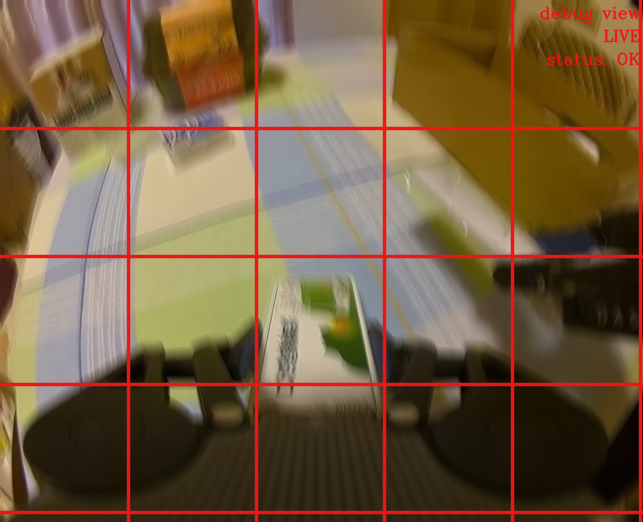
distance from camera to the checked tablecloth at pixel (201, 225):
28.4 centimetres
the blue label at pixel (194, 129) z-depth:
32.9 centimetres
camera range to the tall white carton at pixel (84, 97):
30.3 centimetres
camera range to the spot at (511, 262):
14.4 centimetres
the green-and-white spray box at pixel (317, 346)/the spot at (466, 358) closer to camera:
The spot at (466, 358)
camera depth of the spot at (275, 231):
27.8 centimetres
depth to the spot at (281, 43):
121.3 centimetres
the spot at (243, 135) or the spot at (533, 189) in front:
The spot at (533, 189)
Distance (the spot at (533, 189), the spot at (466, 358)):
23.3 centimetres
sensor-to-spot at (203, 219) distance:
28.8 centimetres
